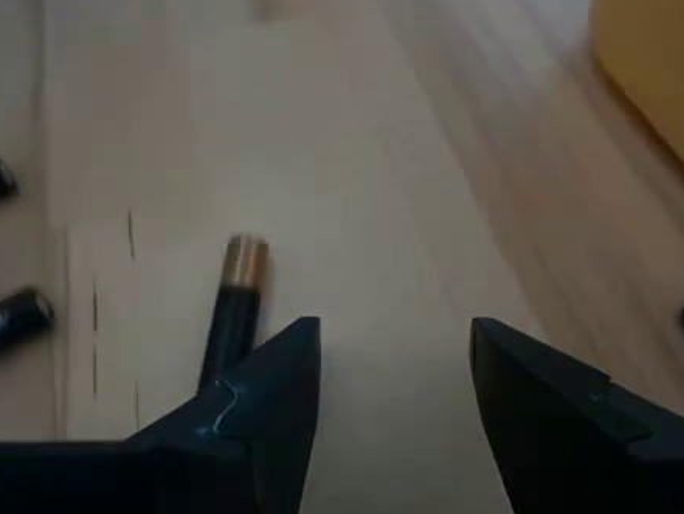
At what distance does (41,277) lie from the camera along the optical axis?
0.411 feet

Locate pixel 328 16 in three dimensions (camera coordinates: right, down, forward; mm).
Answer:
(-5, -84, 175)

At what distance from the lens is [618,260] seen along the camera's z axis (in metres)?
0.129

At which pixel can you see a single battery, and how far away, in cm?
(231, 306), 11.3 cm

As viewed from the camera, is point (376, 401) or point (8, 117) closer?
point (376, 401)

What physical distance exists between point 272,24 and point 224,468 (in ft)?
0.519

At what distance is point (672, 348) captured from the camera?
118 millimetres

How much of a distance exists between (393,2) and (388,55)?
0.092 feet

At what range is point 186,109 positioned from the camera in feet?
0.501

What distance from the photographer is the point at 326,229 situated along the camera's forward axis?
0.133 m

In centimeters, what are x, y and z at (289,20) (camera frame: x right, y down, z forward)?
(-1.8, -8.1, 17.3)

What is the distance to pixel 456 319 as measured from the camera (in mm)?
121

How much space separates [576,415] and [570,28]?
0.154 metres

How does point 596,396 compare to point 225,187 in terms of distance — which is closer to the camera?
point 596,396

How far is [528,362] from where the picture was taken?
81 mm

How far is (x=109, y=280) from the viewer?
0.125 meters

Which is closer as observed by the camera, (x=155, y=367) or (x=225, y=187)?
(x=155, y=367)

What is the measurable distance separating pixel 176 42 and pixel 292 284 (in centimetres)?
9.9
